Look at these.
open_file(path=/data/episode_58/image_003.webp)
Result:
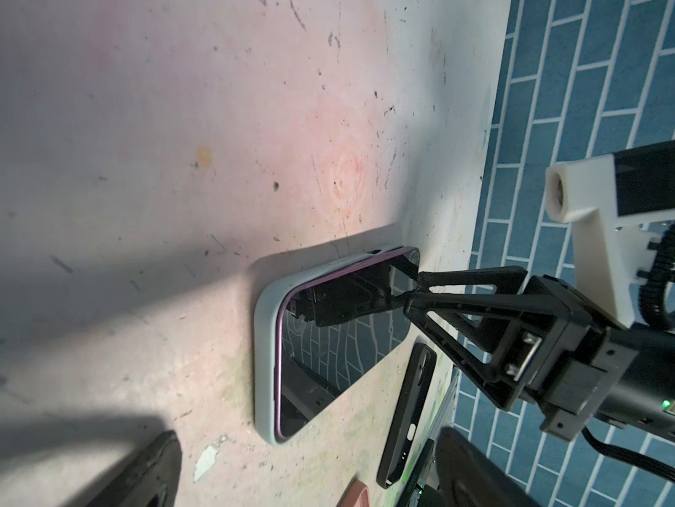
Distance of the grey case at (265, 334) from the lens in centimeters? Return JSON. {"value_cm": 11.0}
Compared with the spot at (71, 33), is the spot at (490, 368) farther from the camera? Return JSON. {"value": true}
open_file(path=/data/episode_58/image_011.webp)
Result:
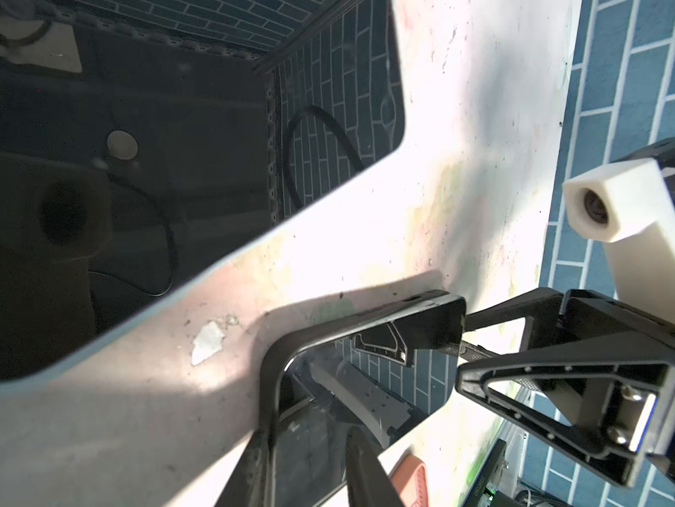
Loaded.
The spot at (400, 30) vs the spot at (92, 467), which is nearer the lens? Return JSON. {"value": "spot at (92, 467)"}
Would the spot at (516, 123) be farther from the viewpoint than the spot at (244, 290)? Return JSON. {"value": true}
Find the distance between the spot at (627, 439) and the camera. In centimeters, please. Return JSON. {"value_cm": 12.4}
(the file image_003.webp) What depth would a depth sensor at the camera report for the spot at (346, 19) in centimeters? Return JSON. {"value_cm": 14.1}
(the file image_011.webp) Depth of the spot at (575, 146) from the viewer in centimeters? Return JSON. {"value_cm": 51.0}
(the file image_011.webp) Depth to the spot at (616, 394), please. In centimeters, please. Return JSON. {"value_cm": 13.0}
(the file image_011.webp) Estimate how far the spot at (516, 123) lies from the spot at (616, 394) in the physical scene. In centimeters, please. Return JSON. {"value_cm": 23.0}
